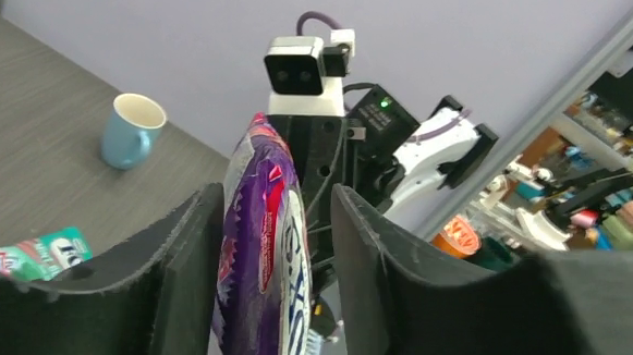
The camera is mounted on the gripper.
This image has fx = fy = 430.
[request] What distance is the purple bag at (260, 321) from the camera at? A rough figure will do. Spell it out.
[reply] Fourteen centimetres
